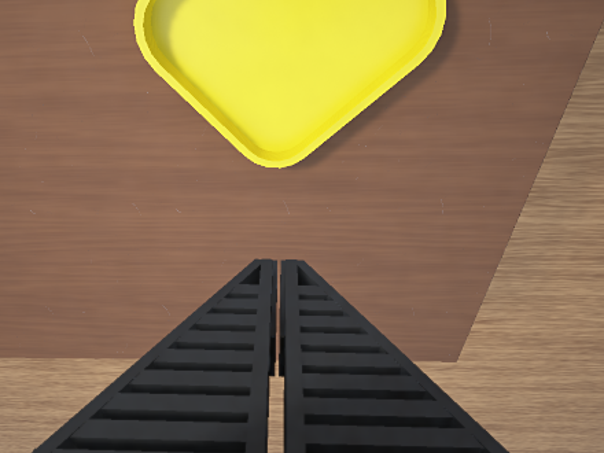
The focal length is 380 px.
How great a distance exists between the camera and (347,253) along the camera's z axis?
47.0cm

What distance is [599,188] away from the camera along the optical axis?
1.238 metres

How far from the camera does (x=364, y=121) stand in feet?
1.229

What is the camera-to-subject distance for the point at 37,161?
38.7 centimetres

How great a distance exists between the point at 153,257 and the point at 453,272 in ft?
1.229

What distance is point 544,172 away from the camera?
1.199 meters

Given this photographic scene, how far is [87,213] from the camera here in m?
0.426

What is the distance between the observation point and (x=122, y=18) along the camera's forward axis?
12.42 inches

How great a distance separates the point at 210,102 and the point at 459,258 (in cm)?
33.8

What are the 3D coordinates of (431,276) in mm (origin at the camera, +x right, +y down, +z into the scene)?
(161, 64, 495)

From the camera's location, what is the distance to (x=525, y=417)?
2038 millimetres

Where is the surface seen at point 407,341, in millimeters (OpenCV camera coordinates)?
(152, 169, 570)
